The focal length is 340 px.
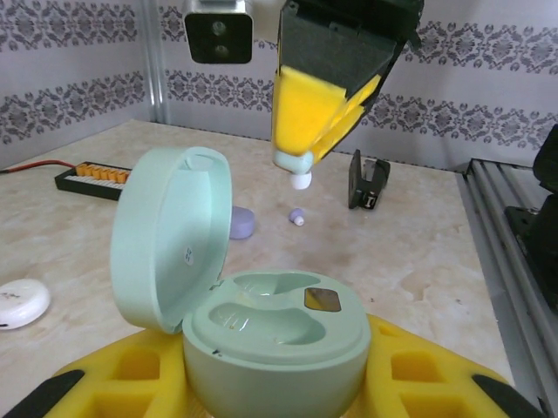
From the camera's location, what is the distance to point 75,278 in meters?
0.341

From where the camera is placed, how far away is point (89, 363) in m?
0.065

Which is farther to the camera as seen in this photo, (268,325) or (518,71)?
(518,71)

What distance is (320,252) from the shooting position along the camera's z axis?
1.302 ft

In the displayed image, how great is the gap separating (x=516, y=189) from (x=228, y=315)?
0.651m

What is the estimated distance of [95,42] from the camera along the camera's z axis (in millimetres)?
667

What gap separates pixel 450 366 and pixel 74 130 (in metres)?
0.753

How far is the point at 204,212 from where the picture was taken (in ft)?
0.318

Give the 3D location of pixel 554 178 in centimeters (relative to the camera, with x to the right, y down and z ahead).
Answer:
(30.1, -3.6, 36.3)

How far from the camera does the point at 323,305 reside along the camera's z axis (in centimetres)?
7.9

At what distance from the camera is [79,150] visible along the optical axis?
630 mm

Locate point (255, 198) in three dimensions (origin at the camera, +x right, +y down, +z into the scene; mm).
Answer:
(-26, -19, 501)

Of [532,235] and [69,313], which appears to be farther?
[532,235]

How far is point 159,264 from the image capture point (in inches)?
2.83

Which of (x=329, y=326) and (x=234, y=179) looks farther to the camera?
(x=234, y=179)

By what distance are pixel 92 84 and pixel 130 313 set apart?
0.755 metres

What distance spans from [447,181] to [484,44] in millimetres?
250
